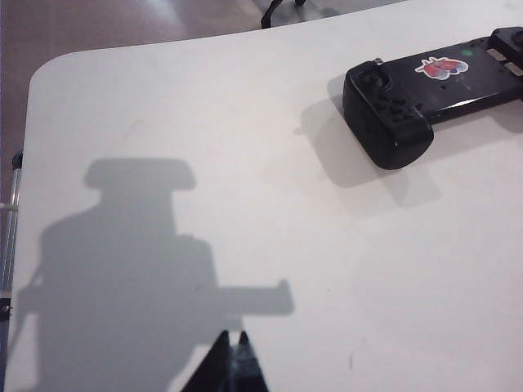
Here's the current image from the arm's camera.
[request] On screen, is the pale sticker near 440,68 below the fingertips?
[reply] No.
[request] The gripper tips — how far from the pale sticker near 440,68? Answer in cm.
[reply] 35.5cm.
